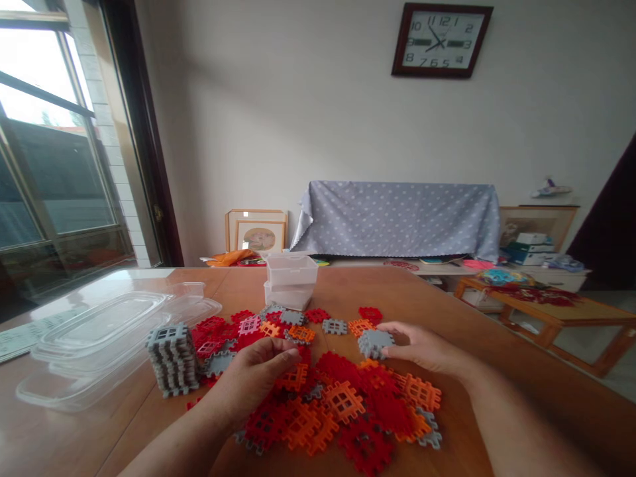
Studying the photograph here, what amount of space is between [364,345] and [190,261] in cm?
179.2

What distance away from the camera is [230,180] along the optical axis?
154.3 centimetres

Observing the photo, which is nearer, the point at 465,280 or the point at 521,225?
the point at 465,280

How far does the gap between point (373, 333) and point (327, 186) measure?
1.189 metres

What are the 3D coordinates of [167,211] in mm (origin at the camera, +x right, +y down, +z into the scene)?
(-1034, -243, 1339)

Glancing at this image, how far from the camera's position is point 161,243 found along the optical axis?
4.480 ft

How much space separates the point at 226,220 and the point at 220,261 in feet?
1.575

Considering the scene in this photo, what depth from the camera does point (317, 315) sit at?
536mm

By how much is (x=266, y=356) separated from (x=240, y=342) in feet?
0.495

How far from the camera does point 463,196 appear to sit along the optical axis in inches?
65.62

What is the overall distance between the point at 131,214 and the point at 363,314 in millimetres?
1684

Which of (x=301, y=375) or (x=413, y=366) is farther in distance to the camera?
(x=413, y=366)

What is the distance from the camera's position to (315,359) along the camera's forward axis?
390 mm

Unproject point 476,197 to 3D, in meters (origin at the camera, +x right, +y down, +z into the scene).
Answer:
(1.121, -0.386, 1.690)

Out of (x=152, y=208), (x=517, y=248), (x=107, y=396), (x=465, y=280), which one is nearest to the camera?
(x=107, y=396)

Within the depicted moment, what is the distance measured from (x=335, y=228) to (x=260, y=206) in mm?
643

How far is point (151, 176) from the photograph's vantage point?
1188 mm

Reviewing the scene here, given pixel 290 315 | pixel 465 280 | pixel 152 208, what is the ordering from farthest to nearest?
pixel 465 280 → pixel 152 208 → pixel 290 315

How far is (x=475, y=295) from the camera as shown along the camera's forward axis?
188.0 centimetres

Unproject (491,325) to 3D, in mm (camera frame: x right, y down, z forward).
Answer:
(420, 288, 565)

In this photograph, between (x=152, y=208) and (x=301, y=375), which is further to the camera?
(x=152, y=208)

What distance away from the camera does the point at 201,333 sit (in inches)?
17.12

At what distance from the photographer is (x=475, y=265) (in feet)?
6.159
